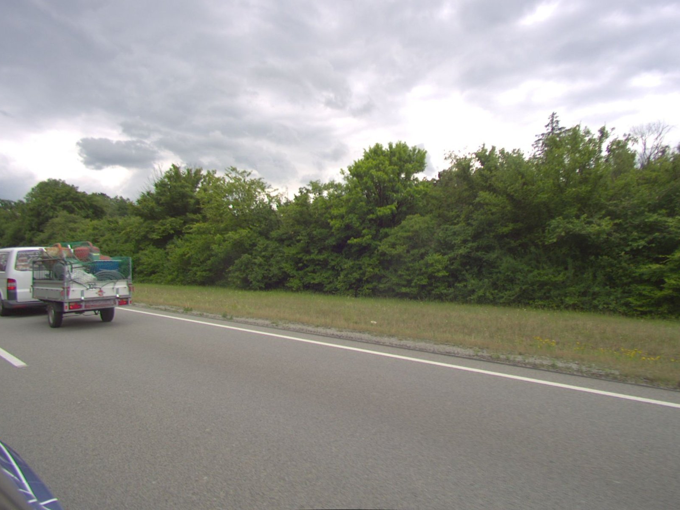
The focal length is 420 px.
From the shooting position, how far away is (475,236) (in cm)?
2067

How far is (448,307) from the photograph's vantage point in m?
17.5

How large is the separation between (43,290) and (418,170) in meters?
18.8

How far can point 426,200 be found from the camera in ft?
81.8

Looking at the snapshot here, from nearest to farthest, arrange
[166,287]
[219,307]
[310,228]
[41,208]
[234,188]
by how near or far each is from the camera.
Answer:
[166,287] → [219,307] → [310,228] → [234,188] → [41,208]

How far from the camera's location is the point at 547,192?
672 inches

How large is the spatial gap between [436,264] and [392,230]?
2.88m

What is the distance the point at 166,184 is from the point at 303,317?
1205 inches

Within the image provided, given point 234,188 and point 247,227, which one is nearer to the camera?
point 234,188

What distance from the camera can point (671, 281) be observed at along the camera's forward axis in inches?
645

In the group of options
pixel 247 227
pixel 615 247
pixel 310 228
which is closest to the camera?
pixel 615 247

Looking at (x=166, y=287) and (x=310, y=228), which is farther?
(x=310, y=228)

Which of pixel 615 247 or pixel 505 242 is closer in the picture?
pixel 615 247

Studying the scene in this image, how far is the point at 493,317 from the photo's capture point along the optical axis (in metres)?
14.1

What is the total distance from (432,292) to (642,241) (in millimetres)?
8711

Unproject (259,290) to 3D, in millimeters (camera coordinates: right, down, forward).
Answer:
(-5637, 2419, 29833)

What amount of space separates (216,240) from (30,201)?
53.9 meters

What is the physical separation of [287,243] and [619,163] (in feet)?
62.2

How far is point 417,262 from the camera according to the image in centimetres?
2156

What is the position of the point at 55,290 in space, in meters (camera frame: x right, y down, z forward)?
(-6.89, 0.82, 10.46)

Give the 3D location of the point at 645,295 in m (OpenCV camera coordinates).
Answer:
(10.99, 1.41, 14.99)

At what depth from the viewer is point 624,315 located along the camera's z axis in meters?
14.9

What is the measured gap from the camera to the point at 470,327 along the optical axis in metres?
12.2
